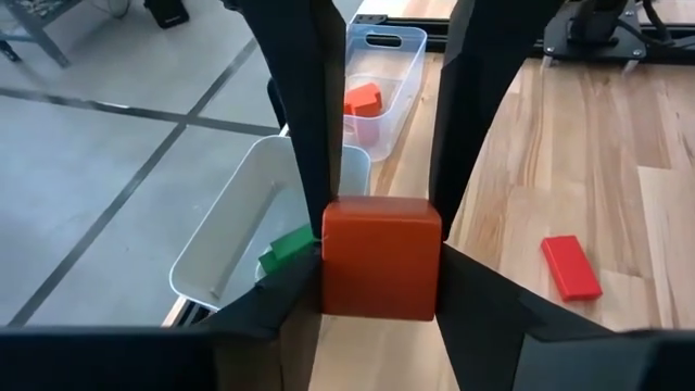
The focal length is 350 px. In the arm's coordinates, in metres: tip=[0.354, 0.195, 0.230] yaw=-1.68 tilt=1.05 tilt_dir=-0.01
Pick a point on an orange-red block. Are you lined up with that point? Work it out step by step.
Orange-red block: at (382, 229)
Spot straight below the gripper: (382, 260)
Offset right in the picture ≈ 0.003 m
Offset up in the picture ≈ -0.005 m, ignoring height (the point only appears above the landing spot because of the viewpoint)
Picture right, in the arm's axes = (cos(yaw), sin(yaw)) = (cos(-1.68), sin(-1.68)) = (-0.109, -0.994)
Picture up, in the arm's axes = (-sin(yaw), cos(yaw)) = (0.994, -0.109)
Move = offset right × picture right + offset up × picture up = 0.003 × (-0.109, -0.994) + (-0.005) × (0.994, -0.109) = (-0.005, -0.002) m
Target = tip + move = (0.354, 0.195) + (-0.005, -0.002) = (0.349, 0.193) m
Length of the move = √((-0.005)² + (-0.002)²) = 0.005 m
Lined up (within 0.02 m)? 0.005 < 0.02, so yes
